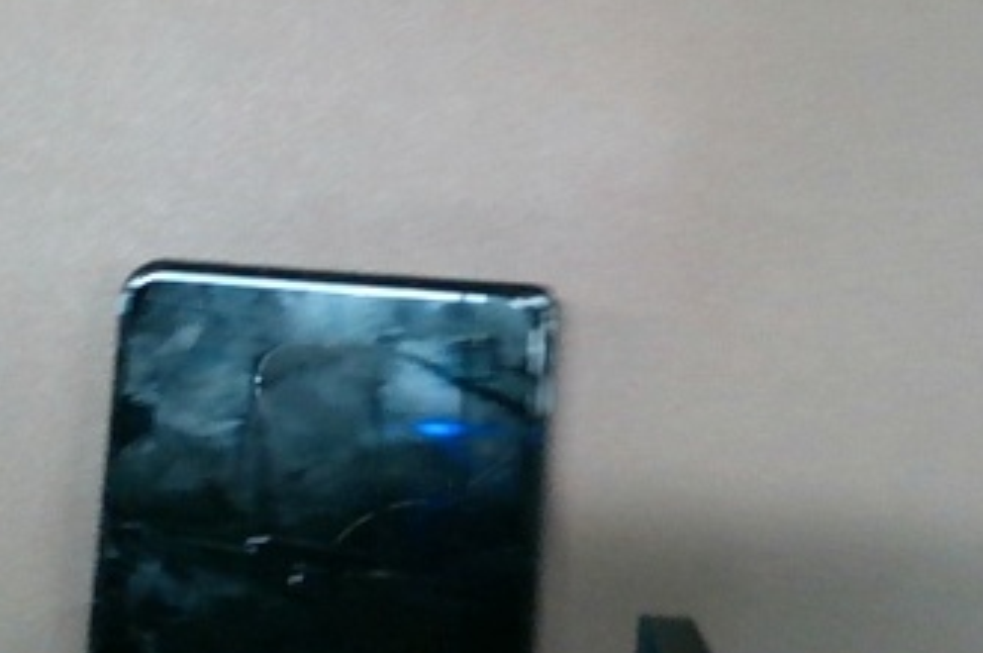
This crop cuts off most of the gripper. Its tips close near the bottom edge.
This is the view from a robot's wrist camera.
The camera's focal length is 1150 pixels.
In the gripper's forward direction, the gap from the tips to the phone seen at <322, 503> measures 30 mm.
